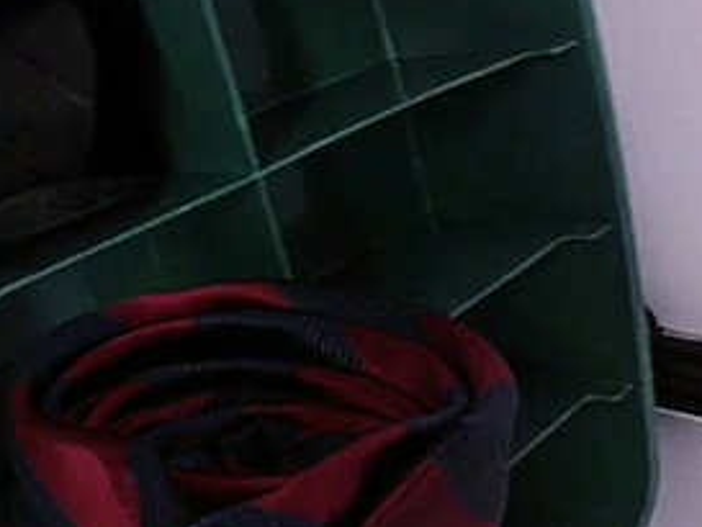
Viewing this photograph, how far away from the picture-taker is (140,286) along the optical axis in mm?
247

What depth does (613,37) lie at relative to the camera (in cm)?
38.0

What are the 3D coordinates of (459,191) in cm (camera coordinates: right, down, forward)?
(3.8, -2.5, 30.6)

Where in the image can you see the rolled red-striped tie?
[253, 451]

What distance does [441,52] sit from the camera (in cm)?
28.4

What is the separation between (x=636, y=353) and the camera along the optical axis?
283 mm

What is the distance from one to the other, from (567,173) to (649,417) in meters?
0.092

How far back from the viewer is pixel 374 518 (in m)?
0.094

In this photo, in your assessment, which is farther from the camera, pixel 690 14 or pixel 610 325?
pixel 690 14

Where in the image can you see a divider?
[471, 80]

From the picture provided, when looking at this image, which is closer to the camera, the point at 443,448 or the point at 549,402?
the point at 443,448

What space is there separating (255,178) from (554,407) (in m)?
0.149

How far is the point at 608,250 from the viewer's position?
0.272 metres

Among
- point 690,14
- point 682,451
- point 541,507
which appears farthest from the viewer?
point 682,451

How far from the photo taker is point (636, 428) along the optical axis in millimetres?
294

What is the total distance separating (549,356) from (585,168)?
0.074 m

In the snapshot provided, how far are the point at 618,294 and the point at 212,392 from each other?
183mm

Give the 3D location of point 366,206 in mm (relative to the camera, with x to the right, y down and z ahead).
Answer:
(5, -20, 304)

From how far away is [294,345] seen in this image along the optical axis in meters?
0.134
